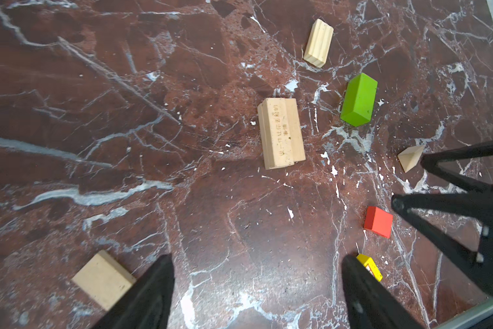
Q1. Sorting the image centre and the green bar at (357, 111) by x descending, which comes first, the object or the centre?
A1. the object

Q2. Suppose a robot drags the green bar at (357, 111) a little to the left. Relative to the image, is that away from the centre or toward the centre?
A2. toward the centre

